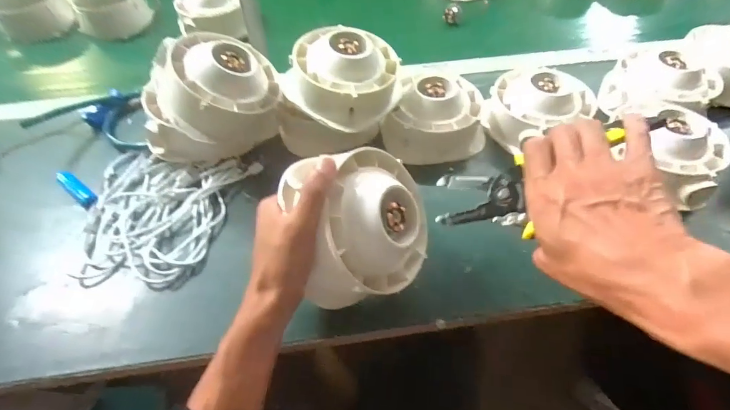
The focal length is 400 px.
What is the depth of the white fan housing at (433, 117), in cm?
53.1
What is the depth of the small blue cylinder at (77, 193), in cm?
49.0
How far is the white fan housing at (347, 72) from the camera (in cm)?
49.8
